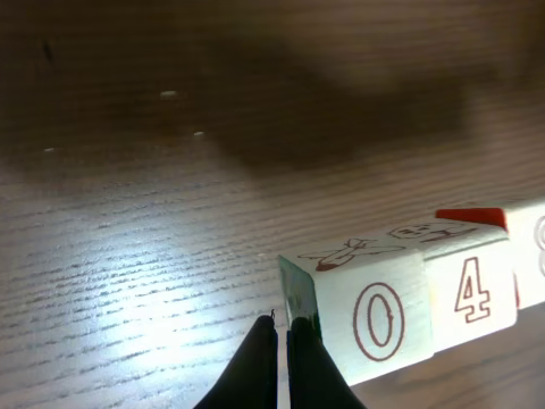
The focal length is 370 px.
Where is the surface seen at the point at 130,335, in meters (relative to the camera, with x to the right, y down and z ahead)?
(-0.058, 0.054, 0.152)

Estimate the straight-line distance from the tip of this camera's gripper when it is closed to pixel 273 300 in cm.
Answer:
7.8

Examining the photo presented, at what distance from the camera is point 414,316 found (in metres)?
0.091

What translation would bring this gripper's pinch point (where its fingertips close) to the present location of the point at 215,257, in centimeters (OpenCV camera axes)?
(-2.6, -1.2, 6.2)

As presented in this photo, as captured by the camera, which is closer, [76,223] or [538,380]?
[76,223]

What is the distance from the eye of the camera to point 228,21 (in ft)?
0.446

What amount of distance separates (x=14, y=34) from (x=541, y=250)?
175 millimetres

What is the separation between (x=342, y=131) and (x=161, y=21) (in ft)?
0.274

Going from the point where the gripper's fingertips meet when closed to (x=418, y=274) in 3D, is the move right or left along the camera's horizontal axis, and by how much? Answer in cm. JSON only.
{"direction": "right", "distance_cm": 3.5}

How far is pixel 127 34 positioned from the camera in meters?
0.126

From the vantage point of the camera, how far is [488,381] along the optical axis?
9.79 inches

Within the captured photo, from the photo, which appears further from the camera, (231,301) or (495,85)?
(495,85)

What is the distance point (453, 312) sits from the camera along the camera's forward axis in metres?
0.095

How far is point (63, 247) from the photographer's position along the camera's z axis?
135 mm

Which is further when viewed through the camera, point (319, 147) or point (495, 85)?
point (495, 85)

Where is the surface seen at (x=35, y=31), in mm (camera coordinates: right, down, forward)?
(-75, -55, 117)

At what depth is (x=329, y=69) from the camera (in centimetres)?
15.4

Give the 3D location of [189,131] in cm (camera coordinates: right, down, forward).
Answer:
(-3.1, -2.8, 14.1)

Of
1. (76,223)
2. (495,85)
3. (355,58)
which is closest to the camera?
(76,223)

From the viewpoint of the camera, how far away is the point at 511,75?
0.620 feet

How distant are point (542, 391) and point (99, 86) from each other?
359 millimetres

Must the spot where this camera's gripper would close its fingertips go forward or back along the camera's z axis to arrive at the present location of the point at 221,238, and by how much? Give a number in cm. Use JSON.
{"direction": "forward", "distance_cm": 6.0}

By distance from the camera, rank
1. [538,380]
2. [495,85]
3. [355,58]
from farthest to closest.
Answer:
[538,380] > [495,85] > [355,58]

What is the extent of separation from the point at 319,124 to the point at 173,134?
6.1cm

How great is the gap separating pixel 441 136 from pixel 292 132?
0.081 m

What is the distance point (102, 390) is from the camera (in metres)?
0.154

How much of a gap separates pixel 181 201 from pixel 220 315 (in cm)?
5.5
